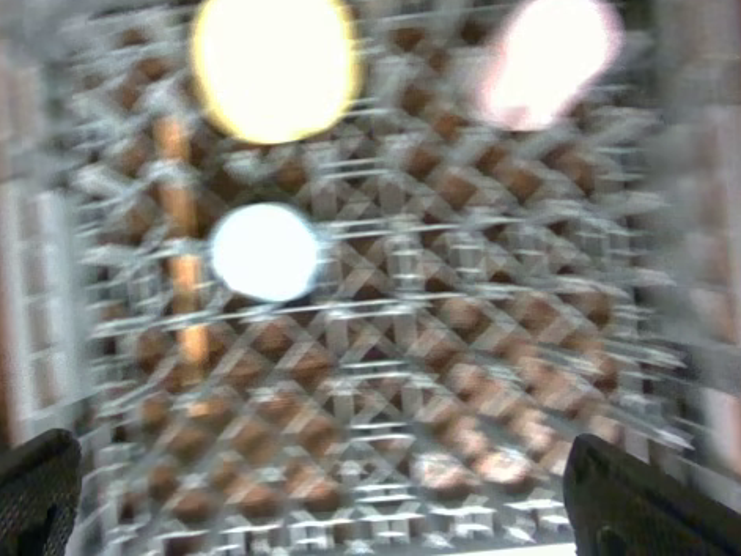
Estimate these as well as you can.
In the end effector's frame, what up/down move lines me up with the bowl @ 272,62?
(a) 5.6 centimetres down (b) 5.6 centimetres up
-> (b) 5.6 centimetres up
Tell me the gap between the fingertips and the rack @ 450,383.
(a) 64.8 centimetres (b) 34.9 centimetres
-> (b) 34.9 centimetres
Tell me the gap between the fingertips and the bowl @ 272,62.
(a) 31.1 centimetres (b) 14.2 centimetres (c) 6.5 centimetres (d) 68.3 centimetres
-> (a) 31.1 centimetres
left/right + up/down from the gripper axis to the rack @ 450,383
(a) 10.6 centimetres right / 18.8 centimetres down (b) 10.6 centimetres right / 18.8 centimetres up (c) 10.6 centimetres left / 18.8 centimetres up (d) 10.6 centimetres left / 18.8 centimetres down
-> (a) 10.6 centimetres right / 18.8 centimetres down
